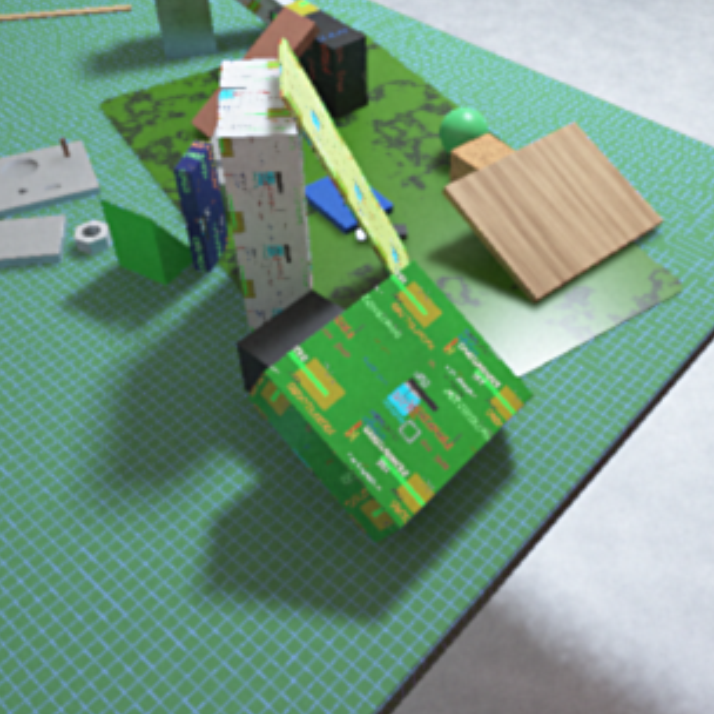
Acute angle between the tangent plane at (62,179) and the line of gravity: 89°
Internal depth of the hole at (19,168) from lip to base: 5 millimeters
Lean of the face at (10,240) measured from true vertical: 90°
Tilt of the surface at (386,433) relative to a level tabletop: 28°
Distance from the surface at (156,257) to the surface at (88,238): 80 millimeters
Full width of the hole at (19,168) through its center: 32 millimeters
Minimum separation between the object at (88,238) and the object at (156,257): 21 millimeters
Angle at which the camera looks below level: 47°
